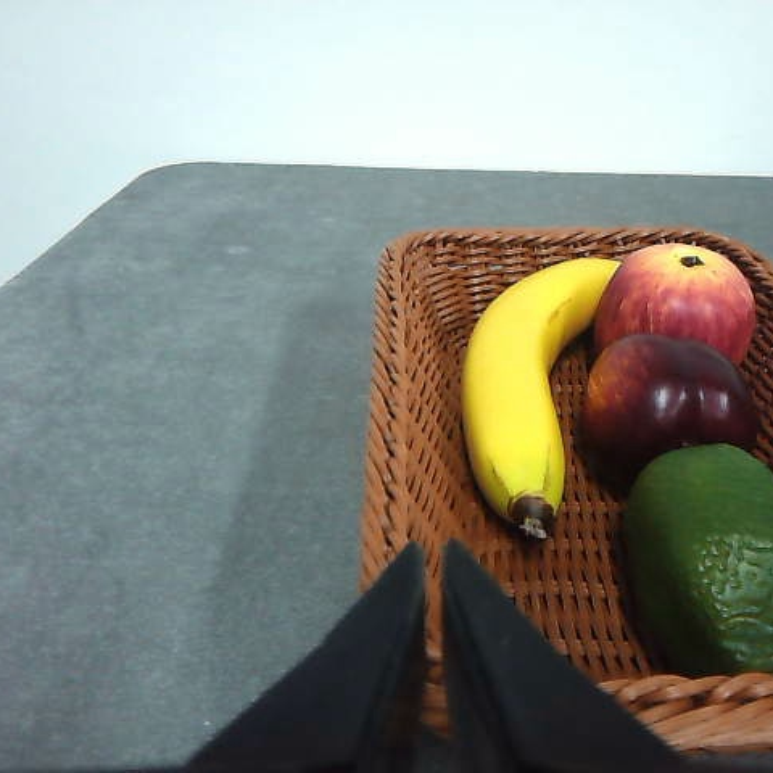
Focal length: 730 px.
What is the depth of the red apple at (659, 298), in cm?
31.6
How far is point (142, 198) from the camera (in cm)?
61.6
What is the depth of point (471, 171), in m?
0.702
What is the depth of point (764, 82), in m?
0.660
